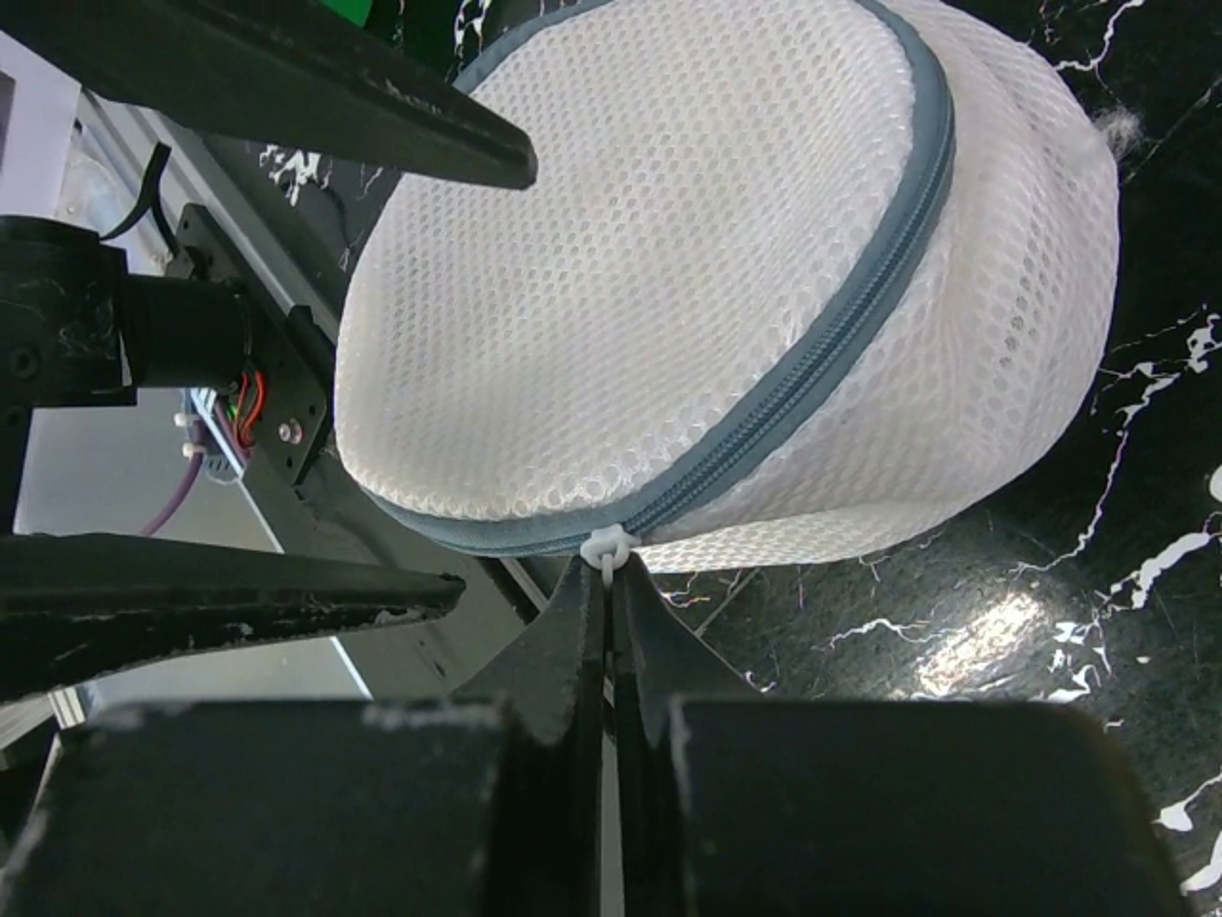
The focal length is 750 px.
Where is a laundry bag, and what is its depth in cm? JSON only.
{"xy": [791, 300], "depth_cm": 12.5}
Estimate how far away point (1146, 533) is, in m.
0.20
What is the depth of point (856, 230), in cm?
12.3
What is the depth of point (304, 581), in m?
0.11
